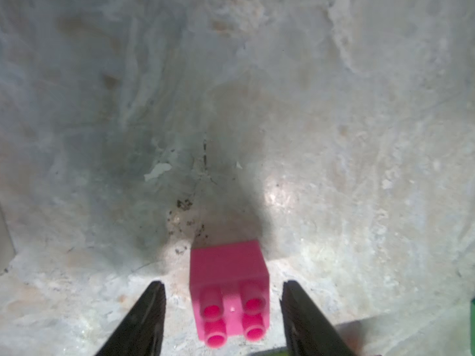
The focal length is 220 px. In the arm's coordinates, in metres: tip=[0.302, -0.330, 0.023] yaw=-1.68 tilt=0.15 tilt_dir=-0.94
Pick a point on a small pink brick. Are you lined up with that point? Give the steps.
Small pink brick: at (229, 290)
Going straight down, the gripper lands at: (223, 289)
Offset right in the picture ≈ 0.002 m
Offset up in the picture ≈ 0.002 m
Picture right, in the arm's axes = (cos(yaw), sin(yaw)) = (cos(-1.68), sin(-1.68)) = (-0.109, -0.994)
Picture up, in the arm's axes = (-sin(yaw), cos(yaw)) = (0.994, -0.109)
Move = offset right · picture right + offset up · picture up = 0.002 · (-0.109, -0.994) + 0.002 · (0.994, -0.109) = (0.002, -0.002) m
Target = tip + move = (0.302, -0.330) + (0.002, -0.002) = (0.304, -0.332) m
Length of the move = √(0.002² + (-0.002)²) = 0.003 m
Lined up (within 0.02 m)? 0.003 < 0.02, so yes
